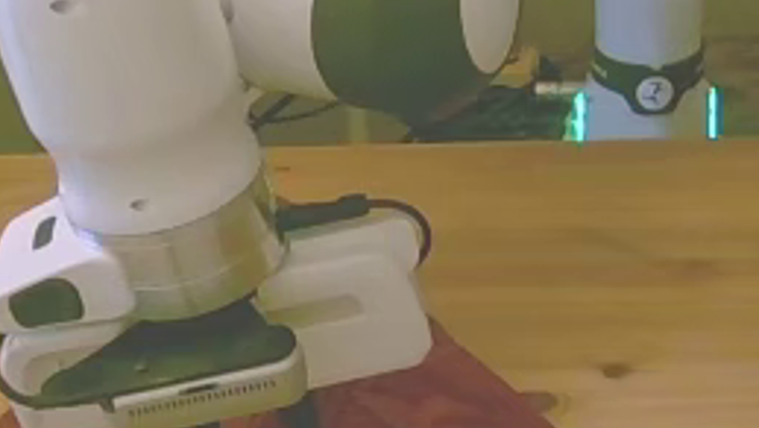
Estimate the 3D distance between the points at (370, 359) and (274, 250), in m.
0.080
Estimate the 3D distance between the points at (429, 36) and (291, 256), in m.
0.130
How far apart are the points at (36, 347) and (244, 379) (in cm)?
9.5
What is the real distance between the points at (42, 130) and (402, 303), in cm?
17.9
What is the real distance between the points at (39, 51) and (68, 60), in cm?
1.1
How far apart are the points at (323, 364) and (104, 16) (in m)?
0.208
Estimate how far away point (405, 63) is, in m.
0.451
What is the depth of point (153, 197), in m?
0.455
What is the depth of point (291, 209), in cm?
51.6
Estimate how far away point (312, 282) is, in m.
0.520
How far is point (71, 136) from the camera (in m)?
0.436
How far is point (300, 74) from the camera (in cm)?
48.2
